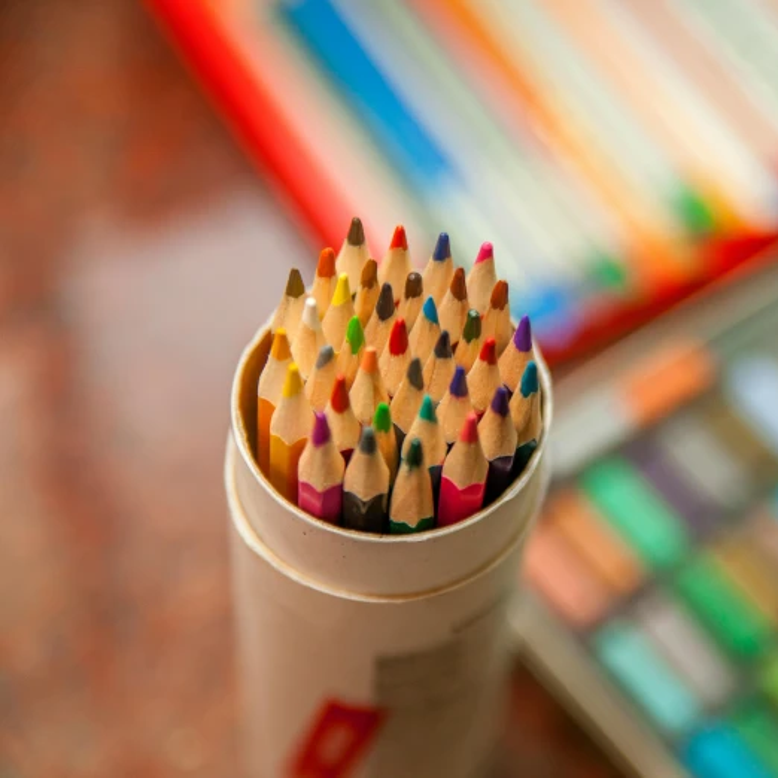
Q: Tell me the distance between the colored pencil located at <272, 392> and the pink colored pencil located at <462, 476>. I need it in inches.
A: My estimate is 1.5 inches.
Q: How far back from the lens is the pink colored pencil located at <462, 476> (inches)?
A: Around 13.4 inches.
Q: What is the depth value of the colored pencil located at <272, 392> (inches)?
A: Around 13.7 inches.
